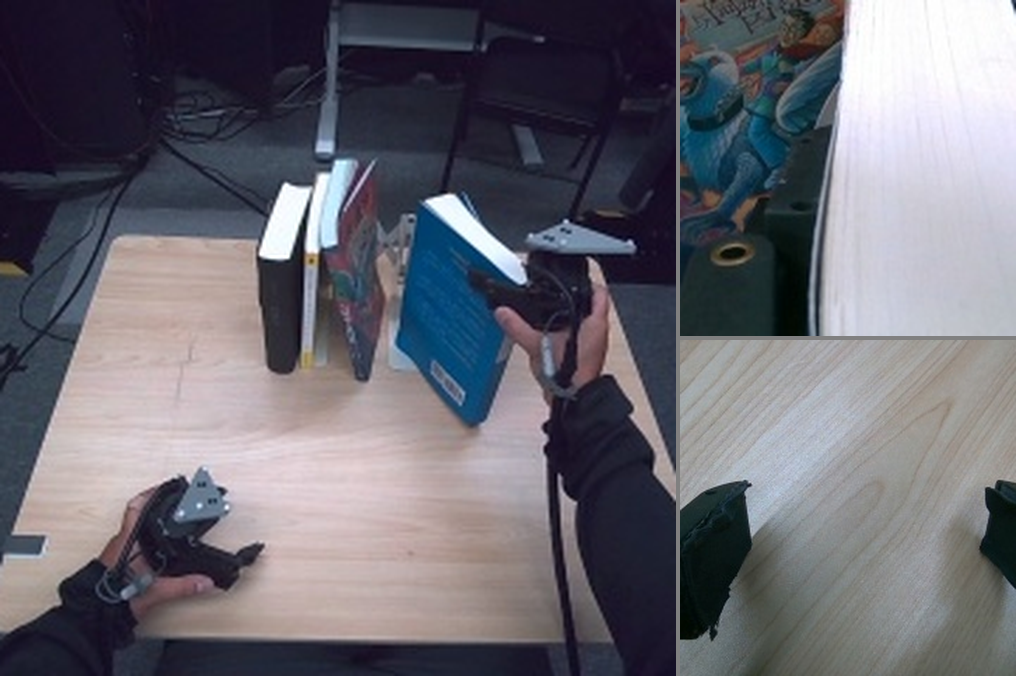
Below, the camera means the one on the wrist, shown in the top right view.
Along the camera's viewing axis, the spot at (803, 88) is 28.3 cm out.
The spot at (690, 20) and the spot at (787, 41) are 5.3 cm apart.
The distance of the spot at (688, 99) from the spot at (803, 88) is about 6.8 cm.
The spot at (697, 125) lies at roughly 24.3 cm from the camera.
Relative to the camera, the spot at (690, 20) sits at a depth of 22.3 cm.
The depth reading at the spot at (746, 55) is 25.0 cm.
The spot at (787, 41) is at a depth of 26.1 cm.
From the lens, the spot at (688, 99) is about 23.6 cm away.
